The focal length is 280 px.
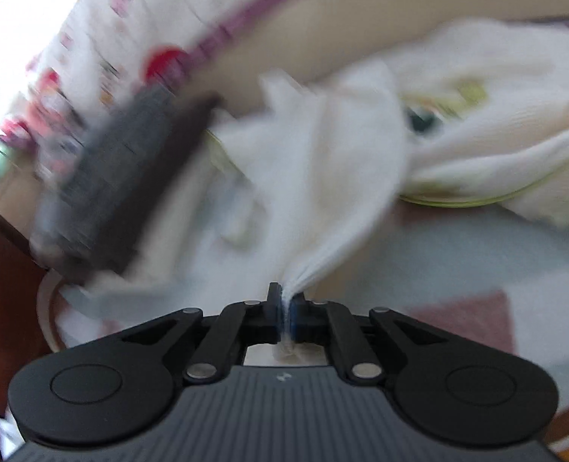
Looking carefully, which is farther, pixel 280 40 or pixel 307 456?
pixel 280 40

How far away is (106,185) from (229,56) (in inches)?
12.31

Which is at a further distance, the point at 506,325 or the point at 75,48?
the point at 75,48

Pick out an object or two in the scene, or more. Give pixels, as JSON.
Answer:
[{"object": "white garment", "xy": [327, 149]}]

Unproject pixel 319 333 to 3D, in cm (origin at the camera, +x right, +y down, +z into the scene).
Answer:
(1.3, 3.7, 9.6)

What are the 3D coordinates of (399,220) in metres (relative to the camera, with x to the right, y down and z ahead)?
(0.082, -0.008, 0.189)

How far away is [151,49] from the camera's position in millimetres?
411

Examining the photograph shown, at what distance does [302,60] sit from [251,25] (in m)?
0.10

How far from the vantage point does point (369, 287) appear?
17.2 cm

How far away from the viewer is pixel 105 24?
371mm

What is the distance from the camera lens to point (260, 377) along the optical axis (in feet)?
0.20

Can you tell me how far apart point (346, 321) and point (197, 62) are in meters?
0.51

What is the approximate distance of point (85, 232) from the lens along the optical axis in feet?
0.81

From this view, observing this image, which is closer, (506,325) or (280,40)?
(506,325)

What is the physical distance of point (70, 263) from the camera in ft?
0.80

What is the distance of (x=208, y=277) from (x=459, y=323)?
231mm

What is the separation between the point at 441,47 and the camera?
300 mm

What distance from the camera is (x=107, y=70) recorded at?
1.477 feet
